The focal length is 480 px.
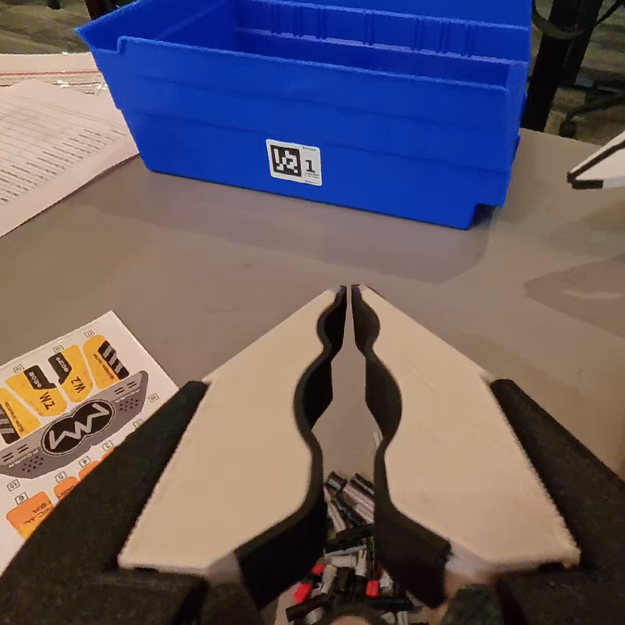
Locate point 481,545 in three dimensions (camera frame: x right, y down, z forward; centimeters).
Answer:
(2.4, 3.2, 6.2)

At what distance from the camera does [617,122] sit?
6.493 ft

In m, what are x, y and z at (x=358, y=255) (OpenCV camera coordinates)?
(0.033, -0.038, 0.327)

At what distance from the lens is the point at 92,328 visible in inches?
11.40

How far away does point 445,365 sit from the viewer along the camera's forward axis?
9.8 cm

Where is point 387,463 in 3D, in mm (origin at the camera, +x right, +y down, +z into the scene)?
(13, 25, 76)

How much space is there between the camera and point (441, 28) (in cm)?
42.9

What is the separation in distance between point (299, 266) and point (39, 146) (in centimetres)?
27.7

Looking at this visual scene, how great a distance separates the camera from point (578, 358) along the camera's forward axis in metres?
0.255

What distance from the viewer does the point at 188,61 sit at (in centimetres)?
31.9

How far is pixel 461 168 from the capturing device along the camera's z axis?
30.5 centimetres

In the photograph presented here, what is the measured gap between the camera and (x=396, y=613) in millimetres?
172

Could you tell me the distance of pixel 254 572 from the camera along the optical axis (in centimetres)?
6.6

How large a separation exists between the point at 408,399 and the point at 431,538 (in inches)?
1.17
